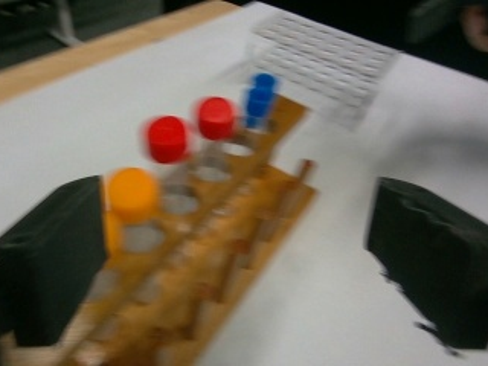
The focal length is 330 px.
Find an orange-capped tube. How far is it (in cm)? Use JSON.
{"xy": [133, 191], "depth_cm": 12.7}
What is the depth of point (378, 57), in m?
0.366
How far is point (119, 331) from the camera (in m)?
0.194
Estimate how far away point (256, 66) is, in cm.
40.8
